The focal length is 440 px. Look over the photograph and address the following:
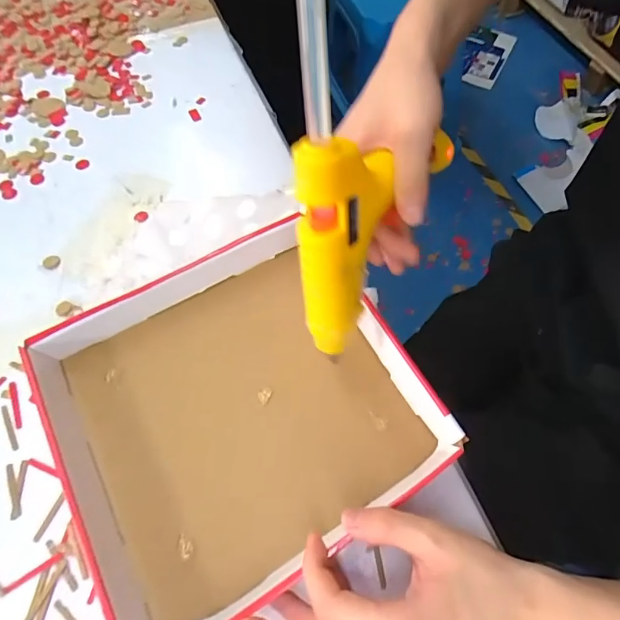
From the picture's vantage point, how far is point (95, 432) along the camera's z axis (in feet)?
1.214

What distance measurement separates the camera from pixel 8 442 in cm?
38.4

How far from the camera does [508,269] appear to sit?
0.547m

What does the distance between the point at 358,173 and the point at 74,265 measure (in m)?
0.315

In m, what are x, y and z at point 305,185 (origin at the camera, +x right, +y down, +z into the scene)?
(0.000, -0.068, 0.240)

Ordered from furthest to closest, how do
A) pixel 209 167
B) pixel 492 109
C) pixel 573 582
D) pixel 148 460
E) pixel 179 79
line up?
pixel 492 109 → pixel 179 79 → pixel 209 167 → pixel 148 460 → pixel 573 582

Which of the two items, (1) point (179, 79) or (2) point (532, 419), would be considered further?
(1) point (179, 79)

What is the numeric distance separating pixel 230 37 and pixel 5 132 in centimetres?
28.7

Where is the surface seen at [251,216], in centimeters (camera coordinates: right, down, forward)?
(-5.4, -9.6, 45.3)

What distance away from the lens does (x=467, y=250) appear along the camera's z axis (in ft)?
4.197

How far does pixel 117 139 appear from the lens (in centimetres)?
51.2

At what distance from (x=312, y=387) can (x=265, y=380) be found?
39 mm

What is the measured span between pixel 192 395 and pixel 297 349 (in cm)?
8.9

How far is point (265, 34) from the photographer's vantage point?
698 mm

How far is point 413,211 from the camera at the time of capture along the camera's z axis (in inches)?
10.88

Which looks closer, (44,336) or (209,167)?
(44,336)

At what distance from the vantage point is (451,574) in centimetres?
25.1

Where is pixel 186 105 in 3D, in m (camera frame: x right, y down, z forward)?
(-0.138, -0.239, 0.528)

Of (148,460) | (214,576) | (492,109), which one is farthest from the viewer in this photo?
(492,109)

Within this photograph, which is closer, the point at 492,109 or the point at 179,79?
the point at 179,79

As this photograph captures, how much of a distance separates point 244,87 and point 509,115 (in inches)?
53.94

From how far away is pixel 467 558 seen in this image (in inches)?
10.03

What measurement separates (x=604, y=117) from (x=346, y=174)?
1723 millimetres
